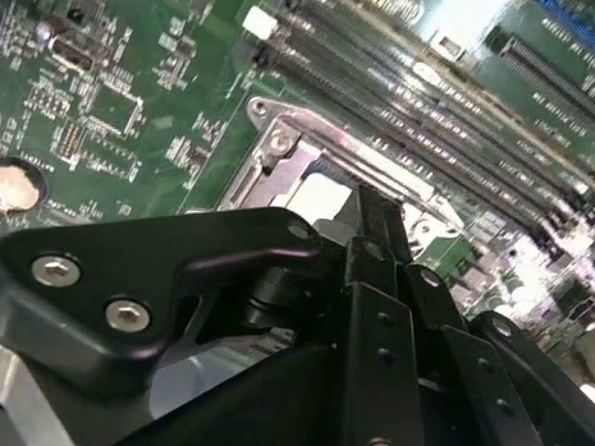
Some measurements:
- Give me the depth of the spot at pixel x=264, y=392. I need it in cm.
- Roughly 7.4 cm
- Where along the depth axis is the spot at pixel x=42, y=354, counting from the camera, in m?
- Roughly 0.070 m
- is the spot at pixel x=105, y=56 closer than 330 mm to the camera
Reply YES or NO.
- YES
